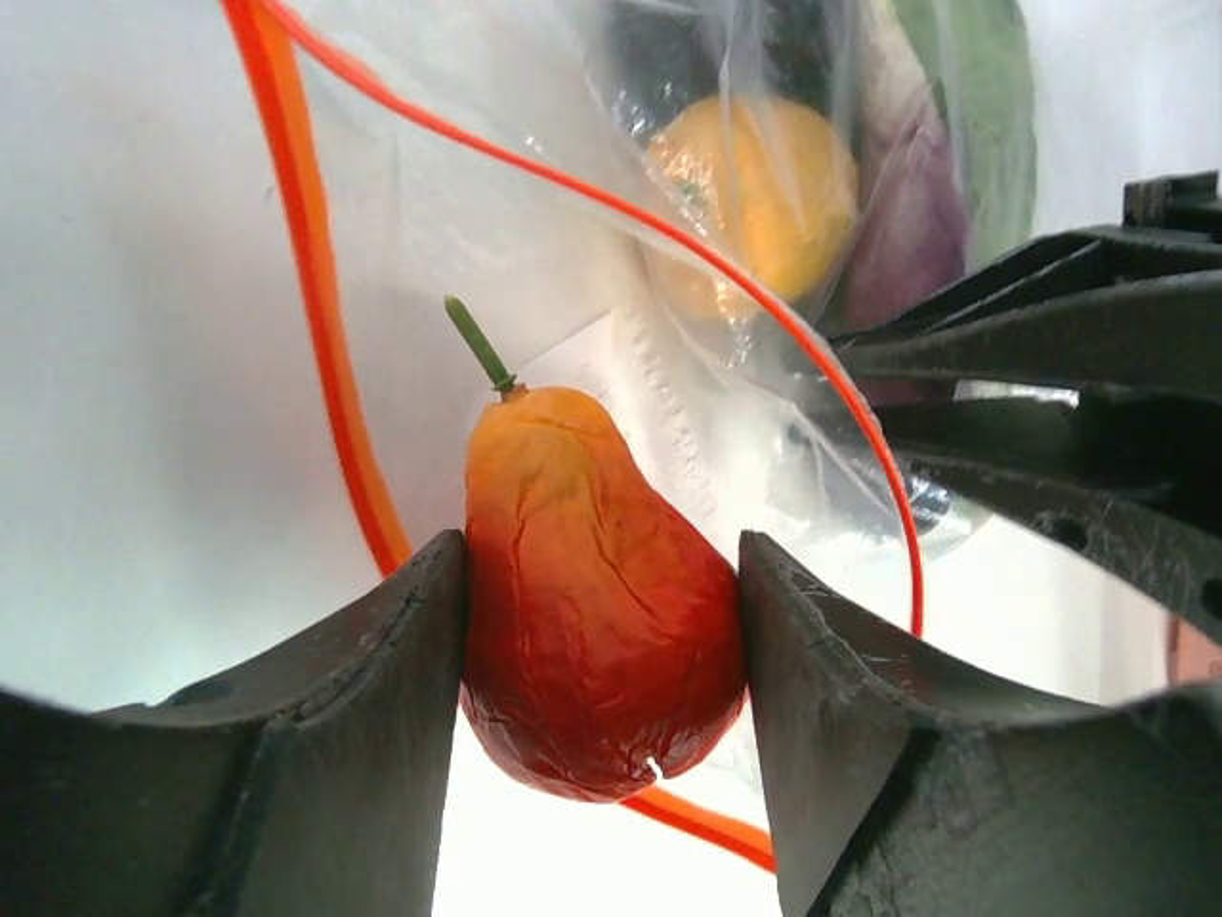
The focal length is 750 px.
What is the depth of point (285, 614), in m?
0.154
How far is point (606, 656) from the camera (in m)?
0.123
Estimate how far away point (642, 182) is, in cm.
19.5
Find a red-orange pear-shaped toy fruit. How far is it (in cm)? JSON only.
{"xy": [604, 667], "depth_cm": 12.3}
